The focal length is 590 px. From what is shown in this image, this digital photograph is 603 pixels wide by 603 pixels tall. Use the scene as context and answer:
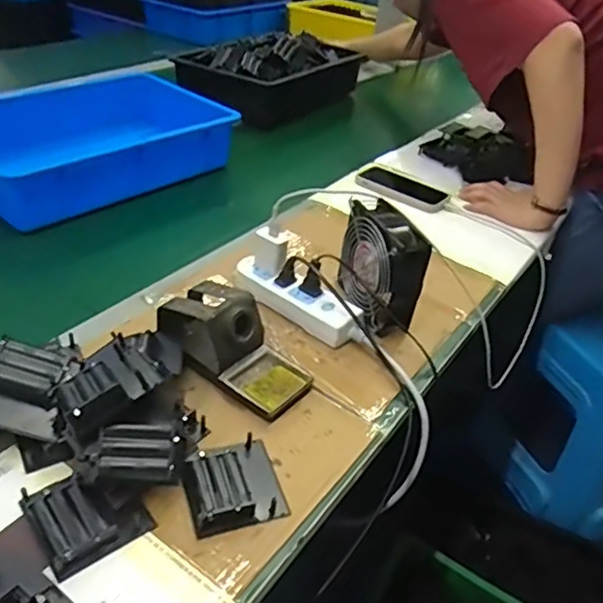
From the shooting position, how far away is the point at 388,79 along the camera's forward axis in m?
1.723

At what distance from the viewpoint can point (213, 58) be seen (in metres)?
1.261

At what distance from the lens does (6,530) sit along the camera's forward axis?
0.446m

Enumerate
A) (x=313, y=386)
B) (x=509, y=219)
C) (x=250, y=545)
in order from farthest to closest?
(x=509, y=219)
(x=313, y=386)
(x=250, y=545)

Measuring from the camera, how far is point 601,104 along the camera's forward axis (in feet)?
3.090

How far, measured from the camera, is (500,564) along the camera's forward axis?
3.594 feet

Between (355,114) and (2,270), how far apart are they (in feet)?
3.117

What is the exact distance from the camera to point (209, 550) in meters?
0.454

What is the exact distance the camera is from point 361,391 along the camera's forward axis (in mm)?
612

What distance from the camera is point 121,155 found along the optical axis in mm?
840

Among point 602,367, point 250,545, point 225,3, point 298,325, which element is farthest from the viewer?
point 225,3

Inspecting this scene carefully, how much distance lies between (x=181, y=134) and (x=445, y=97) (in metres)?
1.338

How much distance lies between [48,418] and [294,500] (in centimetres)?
21.9

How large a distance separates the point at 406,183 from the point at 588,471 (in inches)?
27.05

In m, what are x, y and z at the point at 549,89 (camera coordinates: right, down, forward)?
(0.369, -0.314, 0.875)

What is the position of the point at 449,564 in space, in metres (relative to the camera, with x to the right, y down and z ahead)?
(0.233, 0.415, 0.928)

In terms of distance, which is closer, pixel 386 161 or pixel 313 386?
pixel 313 386

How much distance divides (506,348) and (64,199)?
0.696 metres

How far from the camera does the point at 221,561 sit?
0.450 meters

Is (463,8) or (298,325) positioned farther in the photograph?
(463,8)

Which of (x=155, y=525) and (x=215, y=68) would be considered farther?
(x=215, y=68)

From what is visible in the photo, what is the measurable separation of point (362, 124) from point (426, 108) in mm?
469

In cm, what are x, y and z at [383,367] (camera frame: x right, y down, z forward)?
(8.9, 7.2, 63.9)
